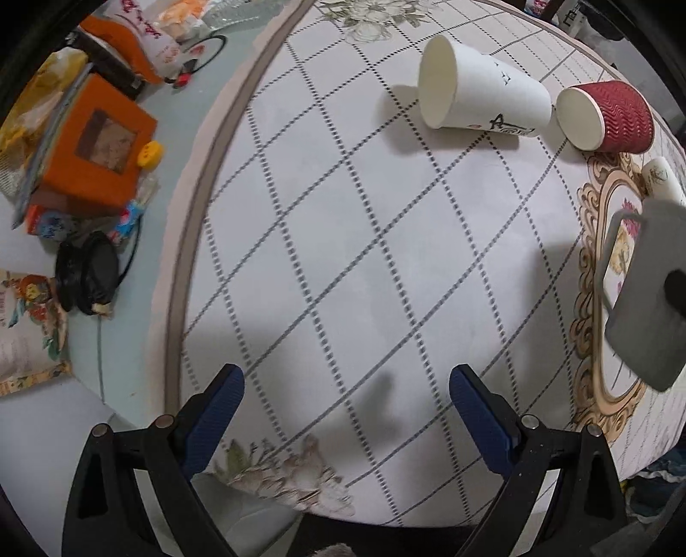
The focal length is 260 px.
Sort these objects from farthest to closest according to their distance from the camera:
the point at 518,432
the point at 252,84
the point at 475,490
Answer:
the point at 252,84 → the point at 475,490 → the point at 518,432

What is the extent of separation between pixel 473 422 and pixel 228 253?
180 millimetres

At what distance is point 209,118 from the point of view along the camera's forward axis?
0.601 feet

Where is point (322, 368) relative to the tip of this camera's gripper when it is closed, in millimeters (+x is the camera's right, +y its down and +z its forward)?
(-14, 16, 36)

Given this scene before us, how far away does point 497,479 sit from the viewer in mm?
150

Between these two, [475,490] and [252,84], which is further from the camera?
[252,84]

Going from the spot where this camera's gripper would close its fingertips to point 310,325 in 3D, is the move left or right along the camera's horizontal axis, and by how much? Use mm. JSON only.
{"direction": "left", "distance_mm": 22}

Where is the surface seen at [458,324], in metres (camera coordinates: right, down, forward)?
(0.073, 0.022, 0.159)

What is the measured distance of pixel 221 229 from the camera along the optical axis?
0.581 feet

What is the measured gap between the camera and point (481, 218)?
0.523ft

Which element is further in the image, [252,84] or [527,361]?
[252,84]

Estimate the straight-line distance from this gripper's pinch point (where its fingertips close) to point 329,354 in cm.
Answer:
3.8

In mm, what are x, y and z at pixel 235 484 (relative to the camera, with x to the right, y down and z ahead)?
(-97, 172, 171)

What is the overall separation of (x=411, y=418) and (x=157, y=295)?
22.2 centimetres

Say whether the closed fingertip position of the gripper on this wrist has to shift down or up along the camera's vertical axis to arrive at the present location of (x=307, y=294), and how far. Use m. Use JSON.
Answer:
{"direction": "up", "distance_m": 0.032}

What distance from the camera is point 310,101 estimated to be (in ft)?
0.571

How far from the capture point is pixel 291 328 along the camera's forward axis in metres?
0.170

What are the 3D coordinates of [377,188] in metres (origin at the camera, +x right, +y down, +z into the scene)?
(0.022, -0.068, 0.167)

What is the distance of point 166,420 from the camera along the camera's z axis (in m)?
0.066

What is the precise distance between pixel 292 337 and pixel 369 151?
14.0cm

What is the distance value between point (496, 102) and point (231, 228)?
201 millimetres

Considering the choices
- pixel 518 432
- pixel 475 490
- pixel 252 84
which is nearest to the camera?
pixel 518 432

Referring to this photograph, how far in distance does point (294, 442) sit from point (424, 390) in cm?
10.0

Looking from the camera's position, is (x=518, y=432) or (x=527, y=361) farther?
(x=527, y=361)

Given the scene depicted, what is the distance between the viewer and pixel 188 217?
0.593ft

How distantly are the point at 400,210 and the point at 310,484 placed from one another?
0.215 meters

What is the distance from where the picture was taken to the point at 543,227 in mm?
154
